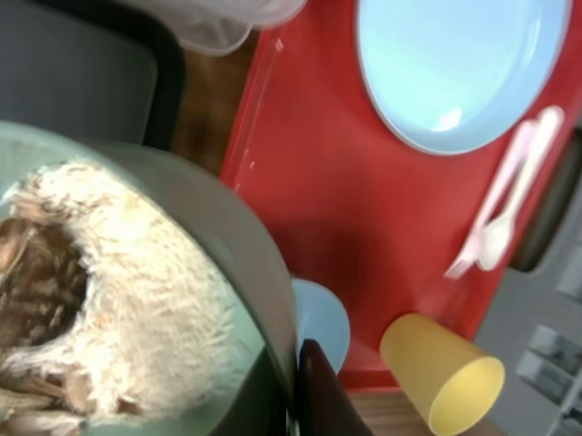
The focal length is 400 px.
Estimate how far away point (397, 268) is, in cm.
34.5
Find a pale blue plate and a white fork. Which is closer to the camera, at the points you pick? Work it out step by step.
Pale blue plate: at (457, 55), depth ≈ 29.3 cm
White fork: at (517, 151), depth ≈ 34.5 cm
Comparison: 29.3 < 34.5
Closer to the camera: pale blue plate
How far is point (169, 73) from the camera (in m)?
0.22
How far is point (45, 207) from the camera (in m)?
0.11
